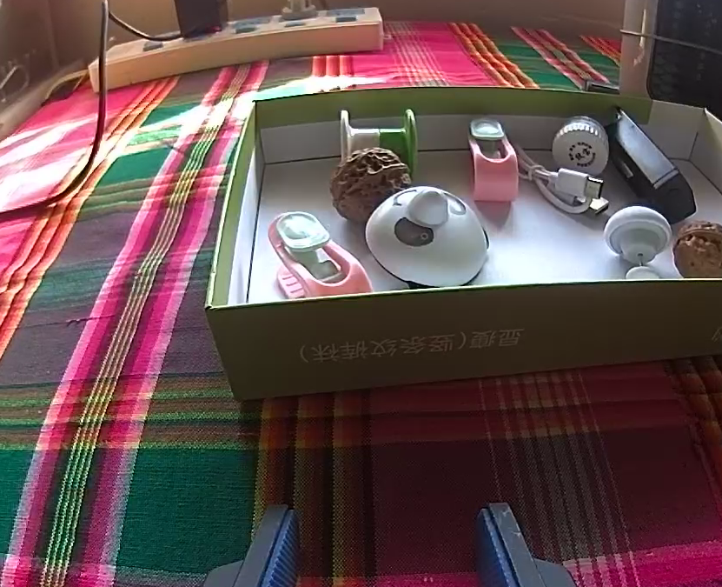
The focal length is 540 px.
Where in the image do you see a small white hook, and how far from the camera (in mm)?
[636,233], 177 mm

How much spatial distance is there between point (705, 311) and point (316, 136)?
0.184 metres

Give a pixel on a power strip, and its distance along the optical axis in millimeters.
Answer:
(239, 46), 403 millimeters

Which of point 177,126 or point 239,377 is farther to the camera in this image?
point 177,126

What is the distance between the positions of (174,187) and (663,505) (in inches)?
9.59

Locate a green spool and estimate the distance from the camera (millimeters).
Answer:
(382, 135), 217 millimeters

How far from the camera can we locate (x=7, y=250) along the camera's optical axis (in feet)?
0.749

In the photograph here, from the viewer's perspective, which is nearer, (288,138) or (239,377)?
(239,377)

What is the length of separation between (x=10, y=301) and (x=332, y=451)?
161mm

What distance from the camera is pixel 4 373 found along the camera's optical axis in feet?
0.544

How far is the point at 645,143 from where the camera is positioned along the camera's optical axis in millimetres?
217

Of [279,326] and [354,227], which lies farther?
[354,227]

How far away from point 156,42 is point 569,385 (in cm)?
44.5

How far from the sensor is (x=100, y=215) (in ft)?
0.783

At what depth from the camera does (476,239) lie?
181 mm

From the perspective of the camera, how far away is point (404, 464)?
0.133 meters

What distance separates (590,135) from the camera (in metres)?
0.220

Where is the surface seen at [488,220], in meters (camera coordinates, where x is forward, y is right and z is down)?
(0.212, 0.051, -0.030)

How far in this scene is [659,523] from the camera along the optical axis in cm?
11.4

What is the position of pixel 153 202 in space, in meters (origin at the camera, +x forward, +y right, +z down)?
(0.243, -0.099, -0.046)

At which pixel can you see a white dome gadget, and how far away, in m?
[427, 237], 0.173 m

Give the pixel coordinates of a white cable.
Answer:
(569, 181)
